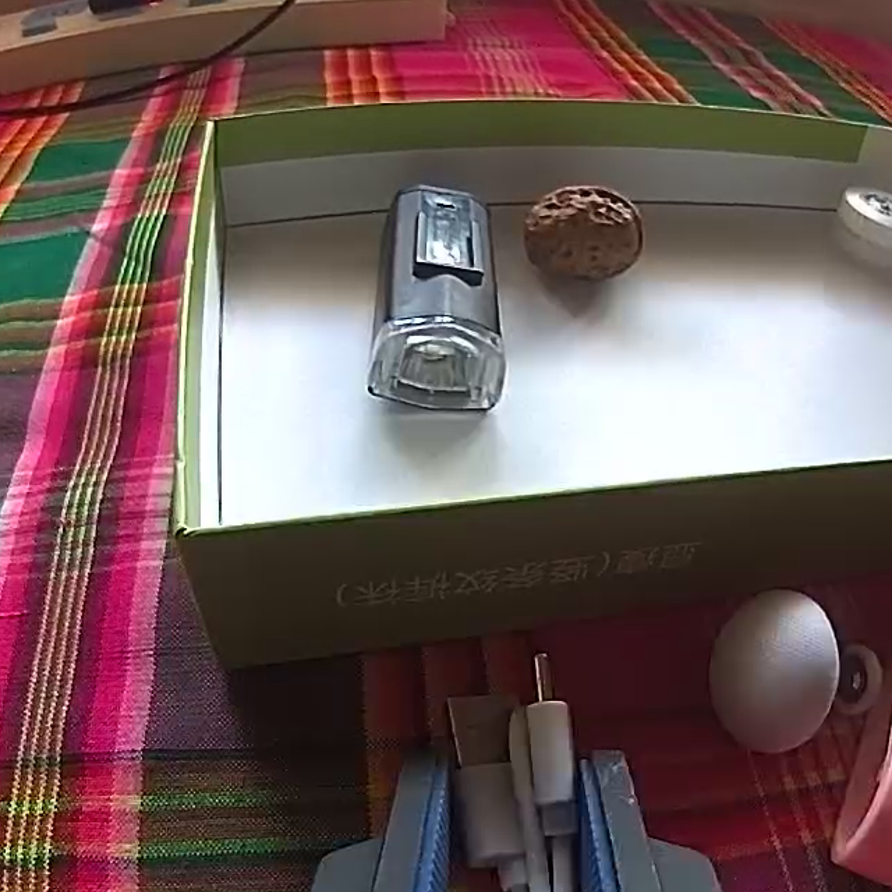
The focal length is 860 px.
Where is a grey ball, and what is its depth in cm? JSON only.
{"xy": [774, 651], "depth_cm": 12.5}
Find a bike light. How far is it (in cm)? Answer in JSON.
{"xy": [436, 303], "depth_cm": 17.0}
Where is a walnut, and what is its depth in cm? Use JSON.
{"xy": [583, 230], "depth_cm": 20.0}
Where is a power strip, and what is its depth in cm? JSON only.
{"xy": [193, 31], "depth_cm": 31.5}
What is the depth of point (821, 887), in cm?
12.5
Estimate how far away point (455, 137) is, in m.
0.22
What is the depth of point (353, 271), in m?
0.21
